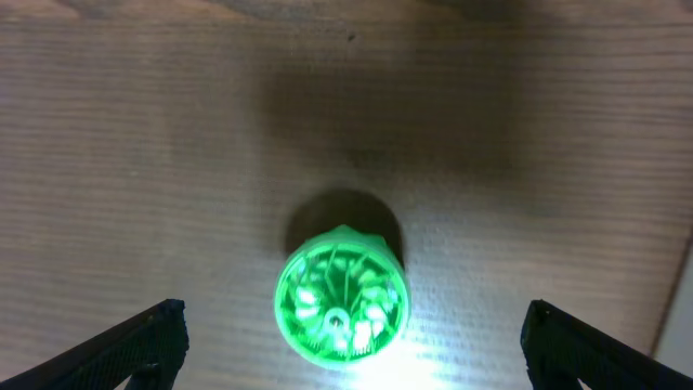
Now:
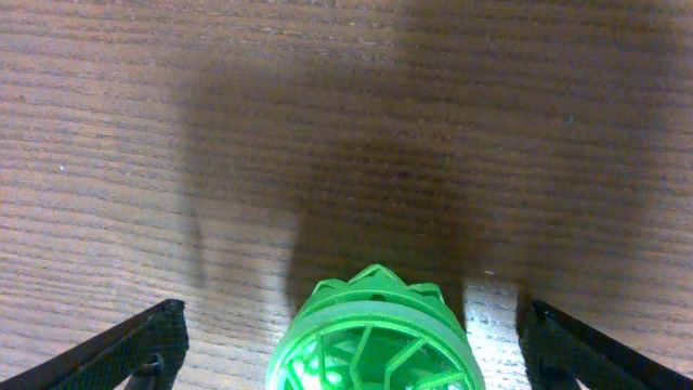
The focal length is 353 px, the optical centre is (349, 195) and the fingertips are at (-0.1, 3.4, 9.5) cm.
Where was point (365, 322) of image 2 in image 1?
[332, 245]
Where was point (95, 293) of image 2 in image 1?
[150, 262]
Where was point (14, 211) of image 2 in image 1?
[96, 206]
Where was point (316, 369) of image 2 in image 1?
[305, 283]
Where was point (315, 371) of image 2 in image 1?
[305, 284]
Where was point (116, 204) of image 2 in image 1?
[171, 196]
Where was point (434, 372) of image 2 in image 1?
[377, 274]
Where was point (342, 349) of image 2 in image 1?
[319, 266]
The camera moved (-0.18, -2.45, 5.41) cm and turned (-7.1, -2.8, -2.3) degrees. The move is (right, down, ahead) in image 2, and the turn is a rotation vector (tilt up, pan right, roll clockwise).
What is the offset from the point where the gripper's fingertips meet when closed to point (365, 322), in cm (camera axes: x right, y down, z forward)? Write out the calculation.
Same point in image 1: (332, 245)
Lens distortion: small
Without the rotation = (332, 245) rotated by (7.1, 2.8, 2.3) degrees = (348, 201)
Disparity in y = 201 - 322 = -121 px
Pixels from centre = 201 - 195 = 6 px
Depth = (focal length * move down - pixels from centre * move ahead) / disparity = (353 * (-2.45) - 6 * 5.41) / (-121) = (-864.85 - 32.46) / (-121) = -897.31 / (-121) = 7.4 cm
Right of the camera = (x - centre x) * depth / focal length = (365 - 349) * 7.4 / 353 = 0.3 cm
Down from the camera = (y - centre y) * depth / focal length = (322 - 195) * 7.4 / 353 = 2.7 cm
Offset = (right, down, depth) - fingertips = (0.3, 2.7, 7.4) - (-0.1, 3.4, 9.5) = (0.4, -0.7, -2.1) cm
Between the fingers? maybe
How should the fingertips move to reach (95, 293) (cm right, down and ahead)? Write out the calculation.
Same point in image 1: (150, 262)
Lens distortion: small
Without the rotation = (150, 262) rotated by (7.1, 2.8, 2.3) degrees = (173, 209)
Disparity in y = 209 - 293 = -84 px
Pixels from centre = 209 - 195 = 14 px
Depth = (focal length * move down - pixels from centre * move ahead) / disparity = (353 * (-2.45) - 14 * 5.41) / (-84) = (-864.85 - 75.74) / (-84) = -940.59 / (-84) = 11.2 cm
Right of the camera = (x - centre x) * depth / focal length = (95 - 349) * 11.2 / 353 = -8.1 cm
Down from the camera = (y - centre y) * depth / focal length = (293 - 195) * 11.2 / 353 = 3.1 cm
Offset = (right, down, depth) - fingertips = (-8.1, 3.1, 11.2) - (-0.1, 3.4, 9.5) = (-8.0, -0.3, 1.7) cm
Between the fingers? no
